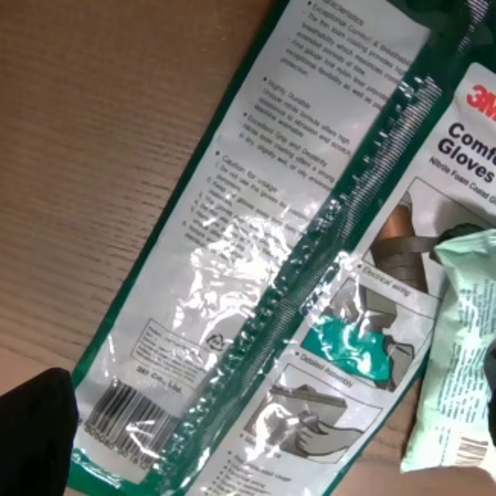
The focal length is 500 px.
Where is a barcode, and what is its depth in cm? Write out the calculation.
Pixel: (128, 421)
Opposite edges: (97, 402), (162, 445)
Apparent span = sqrt((162 - 97)**2 + (445 - 402)**2) = 78 px
True span ~ 3.8 cm
Distance = focal length * true span / apparent span = 500 * 3.8 / 78 = 24.4 cm
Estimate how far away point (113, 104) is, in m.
0.201
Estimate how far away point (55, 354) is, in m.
0.235
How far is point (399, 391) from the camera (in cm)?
21.8
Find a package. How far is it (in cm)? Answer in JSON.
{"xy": [450, 70], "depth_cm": 18.4}
